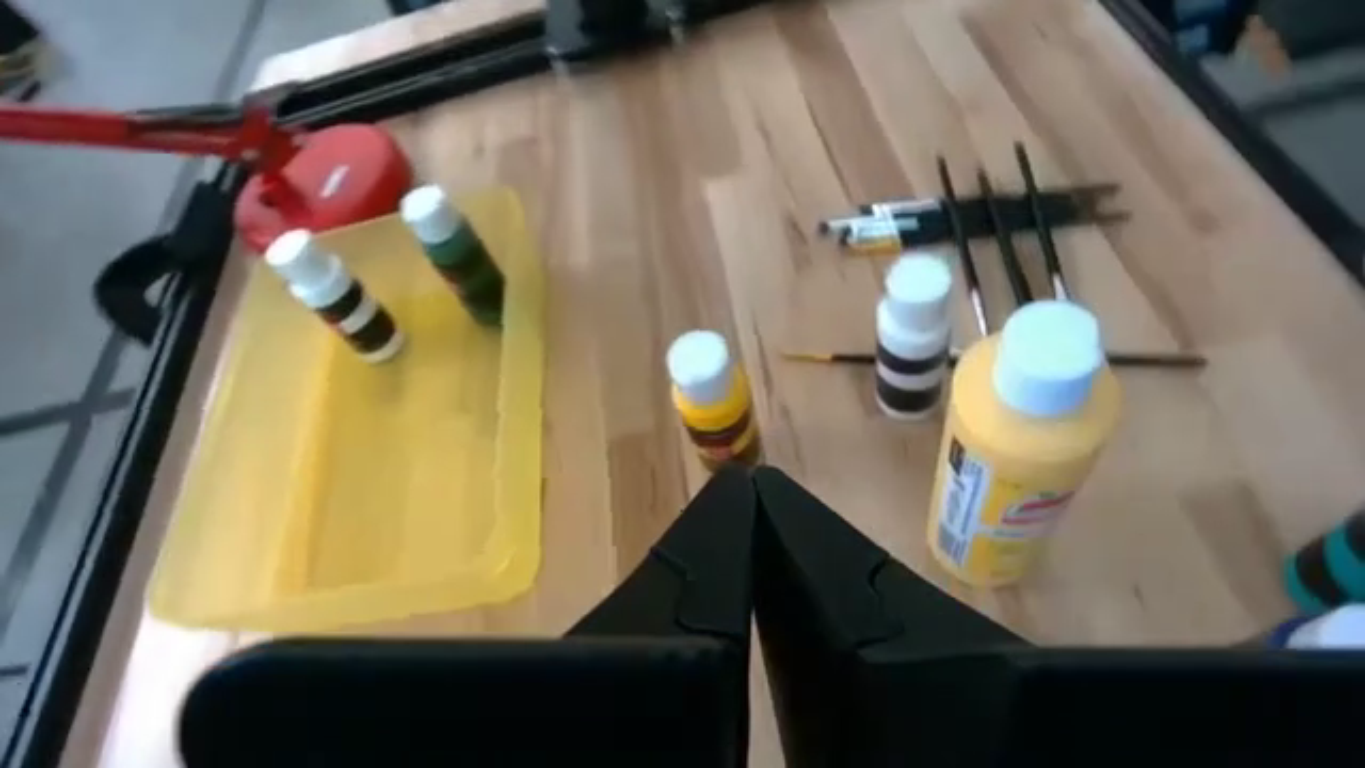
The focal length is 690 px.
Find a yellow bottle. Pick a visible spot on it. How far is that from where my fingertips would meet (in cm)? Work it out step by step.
Where the fingertips would meet: at (751, 511), depth ≈ 11.0 cm
Yellow bottle: at (1035, 385), depth ≈ 19.3 cm
Forward = object depth - fingertip depth = 19.3 - 11.0 = 8.3 cm
Right of the fingertips ≈ 8.7 cm
Down from the fingertips ≈ -2.1 cm
Distance = sqrt(forward^2 + right^2 + down^2) = sqrt(8.3^2 + 8.7^2 + (-2.1)^2) = 12.2 cm
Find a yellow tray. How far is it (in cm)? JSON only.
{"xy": [357, 519], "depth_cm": 41.2}
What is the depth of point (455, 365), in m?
0.46
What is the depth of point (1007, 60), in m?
0.50
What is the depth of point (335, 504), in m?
0.42
